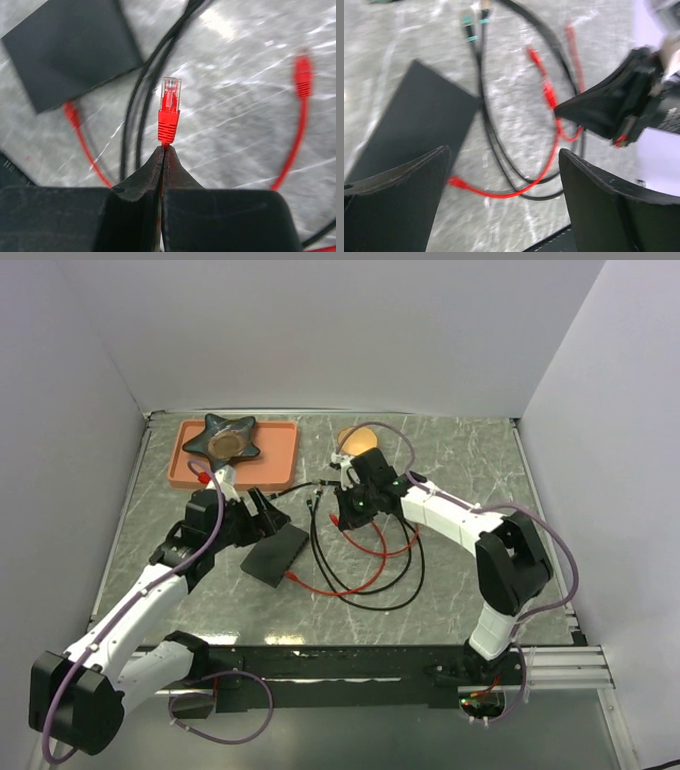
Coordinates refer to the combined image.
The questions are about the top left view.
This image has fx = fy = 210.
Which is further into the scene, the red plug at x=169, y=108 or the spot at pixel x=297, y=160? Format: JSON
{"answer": "spot at pixel x=297, y=160"}

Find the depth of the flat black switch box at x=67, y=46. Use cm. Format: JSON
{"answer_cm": 22.7}

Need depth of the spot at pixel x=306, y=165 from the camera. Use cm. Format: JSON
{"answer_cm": 20.2}

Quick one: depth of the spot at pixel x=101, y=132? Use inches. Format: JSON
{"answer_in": 10.8}

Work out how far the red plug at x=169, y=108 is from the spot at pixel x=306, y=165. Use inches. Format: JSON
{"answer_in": 6.2}

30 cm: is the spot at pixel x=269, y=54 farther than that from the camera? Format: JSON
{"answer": false}

